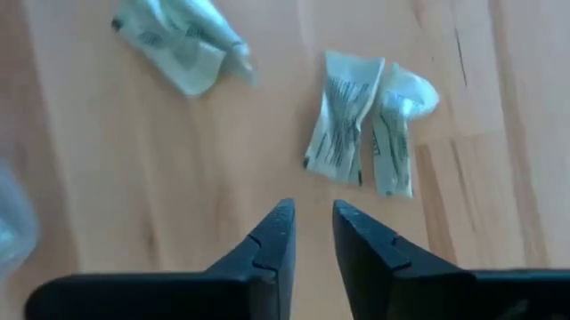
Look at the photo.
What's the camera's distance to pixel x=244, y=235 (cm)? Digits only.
14.6
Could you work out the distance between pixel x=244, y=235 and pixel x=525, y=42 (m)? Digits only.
0.164
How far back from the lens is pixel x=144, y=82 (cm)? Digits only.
14.6
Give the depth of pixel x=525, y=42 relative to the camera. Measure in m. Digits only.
0.134
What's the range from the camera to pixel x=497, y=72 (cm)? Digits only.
13.6
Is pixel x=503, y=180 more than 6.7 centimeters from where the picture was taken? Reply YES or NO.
YES
